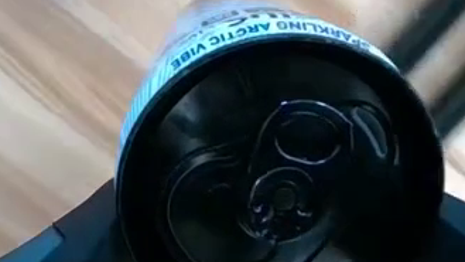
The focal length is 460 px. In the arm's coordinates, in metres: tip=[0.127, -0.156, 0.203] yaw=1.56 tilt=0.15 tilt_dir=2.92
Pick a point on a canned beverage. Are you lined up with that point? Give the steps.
Canned beverage: at (280, 172)
Where the gripper would land: (274, 185)
Gap right in the picture ≈ -0.003 m
Gap up in the picture ≈ 0.015 m
Picture right, in the arm's axes = (cos(yaw), sin(yaw)) = (cos(1.56), sin(1.56)) = (0.011, 1.000)
Picture up, in the arm's axes = (-sin(yaw), cos(yaw)) = (-1.000, 0.011)
Move = gap right · picture right + gap up · picture up = -0.003 · (0.011, 1.000) + 0.015 · (-1.000, 0.011) = (-0.015, -0.003) m
Goal = tip + move = (0.127, -0.156) + (-0.015, -0.003) = (0.112, -0.159) m
Length of the move = √((-0.015)² + (-0.003)²) = 0.015 m
Lined up (within 0.02 m)? 0.015 < 0.02, so yes
